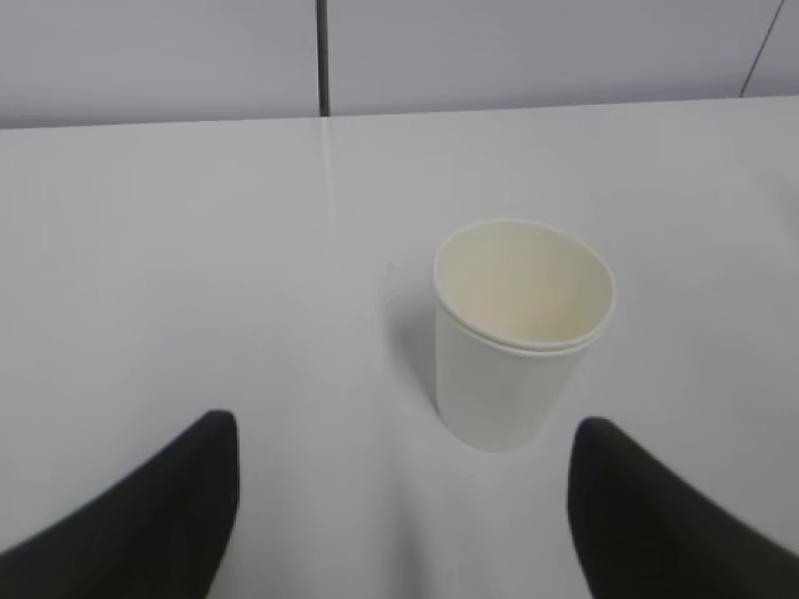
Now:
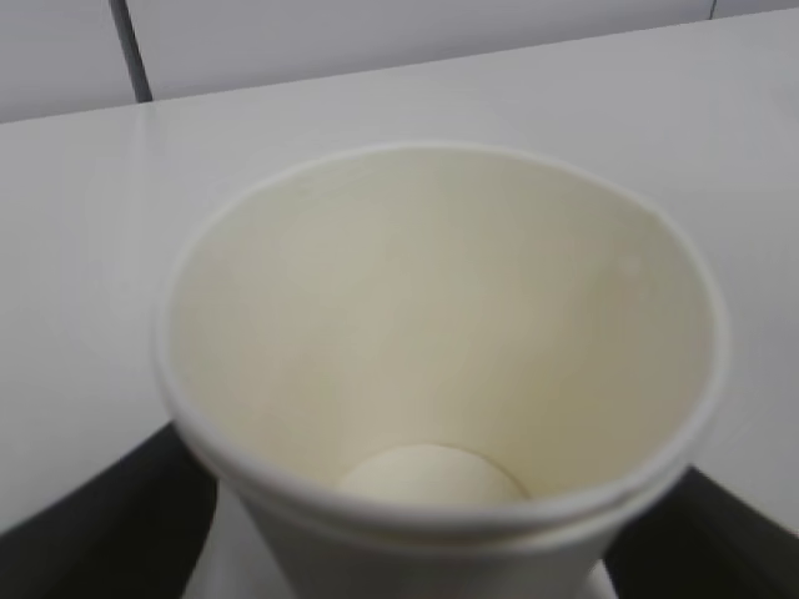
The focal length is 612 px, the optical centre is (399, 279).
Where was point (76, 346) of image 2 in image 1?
[319, 274]
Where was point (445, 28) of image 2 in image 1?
[539, 82]
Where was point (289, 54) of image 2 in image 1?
[427, 91]
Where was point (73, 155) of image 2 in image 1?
[292, 151]
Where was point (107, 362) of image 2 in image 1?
[336, 285]
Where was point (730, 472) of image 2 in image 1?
[646, 388]
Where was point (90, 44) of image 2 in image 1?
[304, 74]
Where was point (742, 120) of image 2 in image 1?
[733, 189]
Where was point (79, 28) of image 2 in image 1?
[300, 64]
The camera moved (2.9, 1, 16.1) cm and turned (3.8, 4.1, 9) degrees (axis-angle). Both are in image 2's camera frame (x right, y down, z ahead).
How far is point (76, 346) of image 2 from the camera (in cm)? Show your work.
Same point in image 1: (319, 274)
Lens distortion: small
With the camera's turn undone = (319, 274) rotated by (-3.8, -4.1, -9) degrees = (277, 331)
Disparity in x = 277 - 76 = 201 px
Pixels from centre = 277 - 399 = -122 px
Depth = (focal length * move right - pixels from centre * move ahead) / disparity = (612 * 2.9 - (-122) * 16.1) / 201 = (1774.8 - (-1964.2)) / 201 = 3739 / 201 = 18.6 cm
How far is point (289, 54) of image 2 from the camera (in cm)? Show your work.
Same point in image 1: (427, 91)
Lens distortion: small
With the camera's turn undone = (427, 91) rotated by (-3.8, -4.1, -9) degrees = (357, 136)
Disparity in y = 136 - 54 = 82 px
Pixels from centre = 136 - 279 = -143 px
Depth = (focal length * move down - pixels from centre * move ahead) / disparity = (612 * 1 - (-143) * 16.1) / 82 = (612 - (-2302.3)) / 82 = 2914.3 / 82 = 35.5 cm
